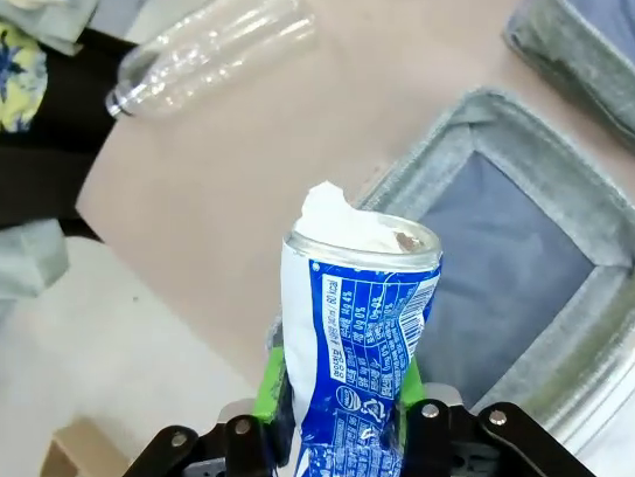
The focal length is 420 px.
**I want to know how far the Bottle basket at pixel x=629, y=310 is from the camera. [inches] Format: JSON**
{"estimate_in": 11.1}

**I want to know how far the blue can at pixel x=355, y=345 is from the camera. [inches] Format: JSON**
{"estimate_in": 4.5}

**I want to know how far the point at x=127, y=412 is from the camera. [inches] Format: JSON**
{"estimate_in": 64.4}

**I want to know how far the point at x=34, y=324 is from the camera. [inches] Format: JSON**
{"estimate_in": 70.9}

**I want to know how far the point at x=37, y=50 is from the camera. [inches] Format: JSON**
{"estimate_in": 17.6}

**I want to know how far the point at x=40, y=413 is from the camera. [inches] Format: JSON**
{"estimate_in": 72.3}

